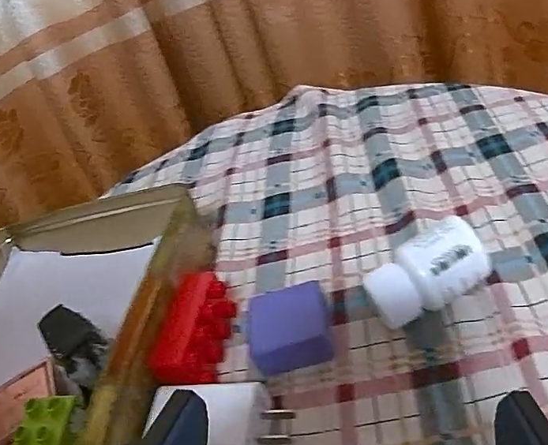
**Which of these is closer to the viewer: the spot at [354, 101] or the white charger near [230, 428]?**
the white charger near [230, 428]

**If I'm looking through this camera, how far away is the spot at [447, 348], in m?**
0.204 m

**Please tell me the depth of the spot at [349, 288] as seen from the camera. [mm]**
258 mm

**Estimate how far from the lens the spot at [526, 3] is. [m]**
0.569 m

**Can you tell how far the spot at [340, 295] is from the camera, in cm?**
25.7 cm

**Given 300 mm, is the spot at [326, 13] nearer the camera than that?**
no

